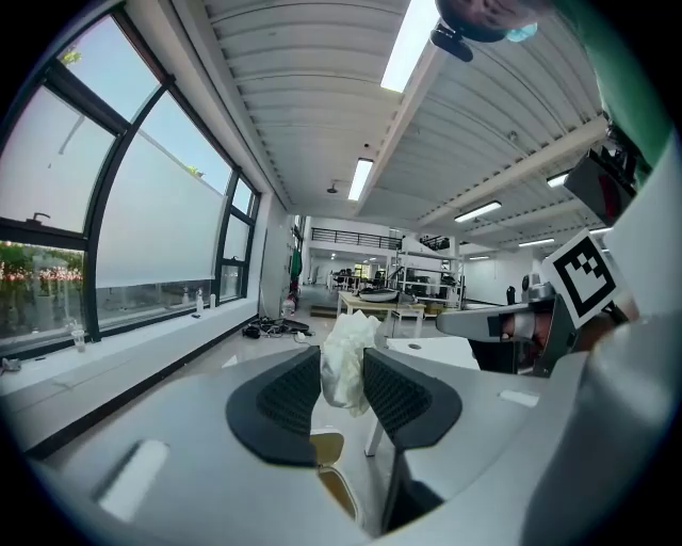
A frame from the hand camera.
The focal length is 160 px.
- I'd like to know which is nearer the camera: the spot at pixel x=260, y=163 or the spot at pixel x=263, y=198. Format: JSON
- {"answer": "spot at pixel x=260, y=163"}
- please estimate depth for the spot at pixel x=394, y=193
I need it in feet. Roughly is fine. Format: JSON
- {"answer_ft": 10}
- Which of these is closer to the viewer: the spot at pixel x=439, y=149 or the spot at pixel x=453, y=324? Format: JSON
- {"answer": "spot at pixel x=453, y=324"}
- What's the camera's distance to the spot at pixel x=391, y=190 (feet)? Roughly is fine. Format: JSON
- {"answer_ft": 10}
